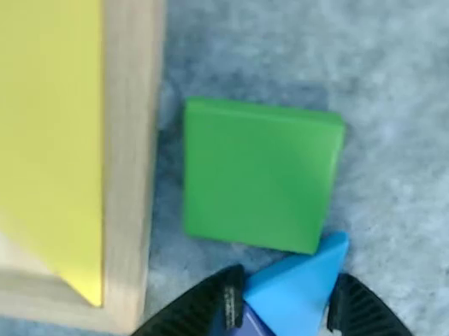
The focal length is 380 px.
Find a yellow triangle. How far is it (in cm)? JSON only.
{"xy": [43, 43], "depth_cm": 9.2}
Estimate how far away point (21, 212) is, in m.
0.116
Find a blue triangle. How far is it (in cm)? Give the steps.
Pixel: (288, 294)
Opposite edges: (256, 273), (328, 299)
Size in pixels = sqrt((328 - 256)**2 + (299 - 273)**2) = 77 px
Real size ~ 2.4 cm
Depth = focal length * real size / size in pixels = 380 * 2.4 / 77 = 11.8 cm
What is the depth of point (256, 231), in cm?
10.8
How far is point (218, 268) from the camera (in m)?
0.126
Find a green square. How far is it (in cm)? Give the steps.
Pixel: (262, 162)
Opposite edges: (185, 167), (332, 184)
Size in pixels = sqrt((332 - 185)**2 + (184 - 167)**2) = 148 px
Real size ~ 3.8 cm
Depth = focal length * real size / size in pixels = 380 * 3.8 / 148 = 9.8 cm
